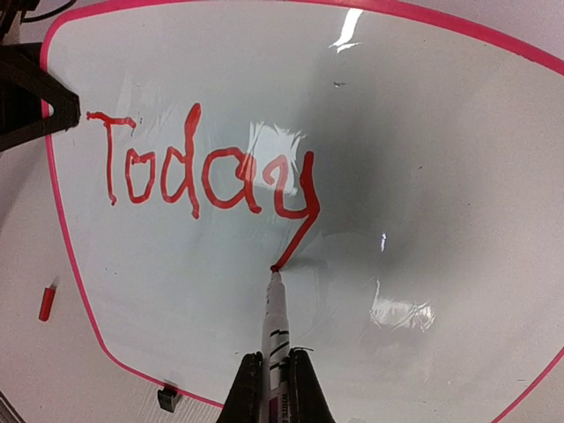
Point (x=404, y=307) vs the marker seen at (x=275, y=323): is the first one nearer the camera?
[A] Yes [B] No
B
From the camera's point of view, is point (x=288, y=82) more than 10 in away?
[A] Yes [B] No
B
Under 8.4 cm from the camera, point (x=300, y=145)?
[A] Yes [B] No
B
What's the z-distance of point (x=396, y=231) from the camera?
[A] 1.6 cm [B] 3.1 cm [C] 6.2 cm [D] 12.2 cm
D
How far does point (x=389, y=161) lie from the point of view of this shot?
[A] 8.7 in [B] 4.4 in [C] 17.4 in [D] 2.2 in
B
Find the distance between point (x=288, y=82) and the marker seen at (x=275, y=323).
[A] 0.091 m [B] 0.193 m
A
